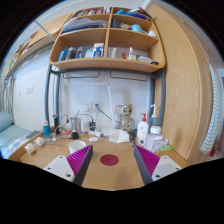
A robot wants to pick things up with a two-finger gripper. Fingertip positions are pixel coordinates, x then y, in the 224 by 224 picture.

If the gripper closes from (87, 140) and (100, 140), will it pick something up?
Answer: Yes

